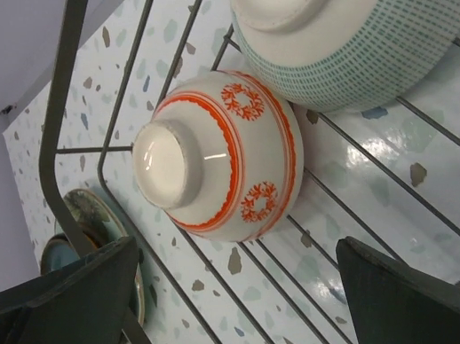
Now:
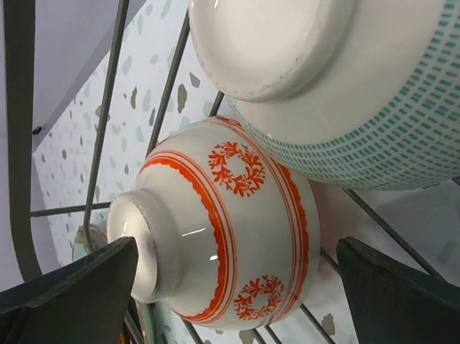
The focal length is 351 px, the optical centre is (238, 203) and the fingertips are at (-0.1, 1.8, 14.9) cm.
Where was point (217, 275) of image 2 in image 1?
[229, 181]
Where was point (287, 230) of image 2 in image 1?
[280, 147]
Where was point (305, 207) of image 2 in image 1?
[292, 132]
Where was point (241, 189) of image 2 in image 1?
[247, 115]
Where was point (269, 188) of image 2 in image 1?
[267, 115]
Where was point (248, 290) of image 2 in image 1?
[252, 193]
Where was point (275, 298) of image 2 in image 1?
[271, 202]
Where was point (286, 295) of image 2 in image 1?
[279, 201]
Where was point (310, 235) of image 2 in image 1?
[296, 154]
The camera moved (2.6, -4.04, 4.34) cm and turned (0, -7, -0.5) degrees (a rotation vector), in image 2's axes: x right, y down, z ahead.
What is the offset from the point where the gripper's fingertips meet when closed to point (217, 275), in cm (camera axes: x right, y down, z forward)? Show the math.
Same point in image 1: (229, 181)
Lens distortion: small
With the camera's turn undone = (229, 181) rotated by (0, 7, 0.5) degrees = (272, 181)
Disparity in y = 181 − 275 = -94 px
Pixels from centre = 181 − 203 = -22 px
Depth = (focal length × move down − pixels from centre × move ahead) / disparity = (351 × (-4.04) − (-22) × 4.34) / (-94) = (-1418.04 − (-95.48)) / (-94) = -1322.56 / (-94) = 14.1 cm
Right of the camera = (x − centre x) × depth / focal length = (217 − 238) × 14.1 / 351 = -0.8 cm
Down from the camera = (y − centre y) × depth / focal length = (275 − 203) × 14.1 / 351 = 2.9 cm
Offset = (right, down, depth) − fingertips = (-0.8, 2.9, 14.1) − (-0.1, 1.8, 14.9) = (-0.7, 1.1, -0.8) cm
Is that point where the fingertips would close? yes
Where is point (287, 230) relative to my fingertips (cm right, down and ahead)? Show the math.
Same point in image 1: (280, 147)
Lens distortion: small
With the camera's turn undone = (280, 147) rotated by (0, 7, 0.5) degrees = (325, 146)
Disparity in y = 146 − 230 = -84 px
Pixels from centre = 146 − 203 = -57 px
Depth = (focal length × move down − pixels from centre × move ahead) / disparity = (351 × (-4.04) − (-57) × 4.34) / (-84) = (-1418.04 − (-247.38)) / (-84) = -1170.66 / (-84) = 13.9 cm
Right of the camera = (x − centre x) × depth / focal length = (287 − 238) × 13.9 / 351 = 1.9 cm
Down from the camera = (y − centre y) × depth / focal length = (230 − 203) × 13.9 / 351 = 1.1 cm
Offset = (right, down, depth) − fingertips = (1.9, 1.1, 13.9) − (-0.1, 1.8, 14.9) = (2.0, -0.7, -1.0) cm
Is that point where the fingertips would close? maybe
